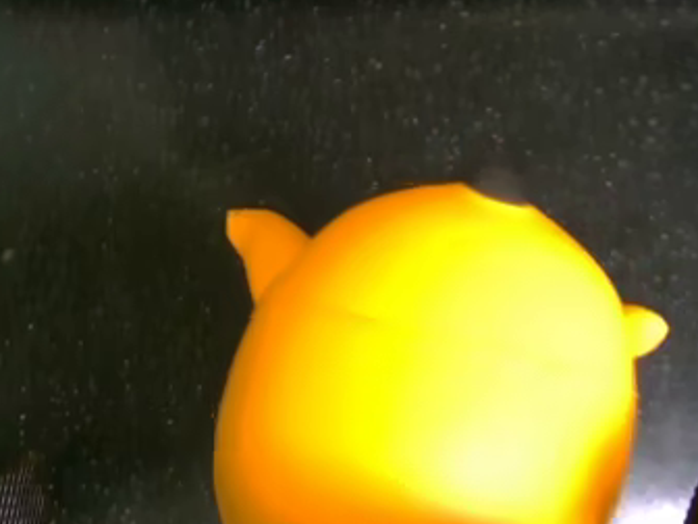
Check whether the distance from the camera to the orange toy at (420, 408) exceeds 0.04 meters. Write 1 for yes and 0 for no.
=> 1
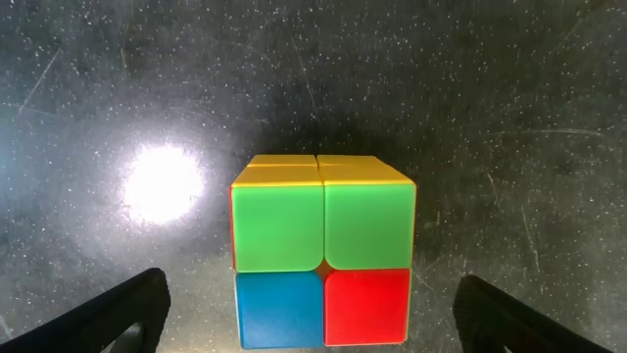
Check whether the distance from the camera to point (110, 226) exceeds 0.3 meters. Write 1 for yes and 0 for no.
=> 0
